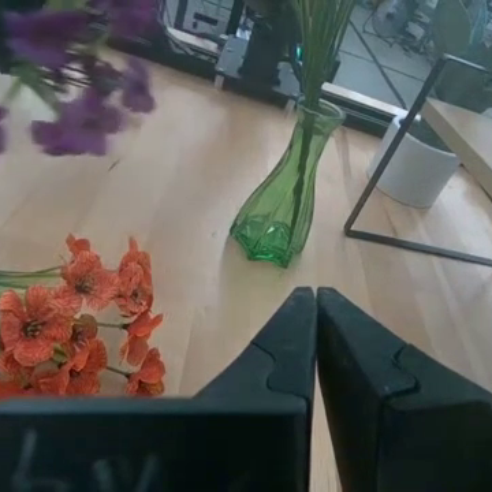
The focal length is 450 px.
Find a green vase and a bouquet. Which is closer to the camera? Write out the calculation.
Green vase: at (269, 227), depth ≈ 35.9 cm
Bouquet: at (12, 321), depth ≈ 19.8 cm
Depths: 19.8 < 35.9
Closer: bouquet
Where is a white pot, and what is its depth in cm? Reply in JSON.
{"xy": [418, 171], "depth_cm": 50.9}
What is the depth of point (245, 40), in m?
0.710
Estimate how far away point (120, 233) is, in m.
0.336
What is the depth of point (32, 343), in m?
0.198
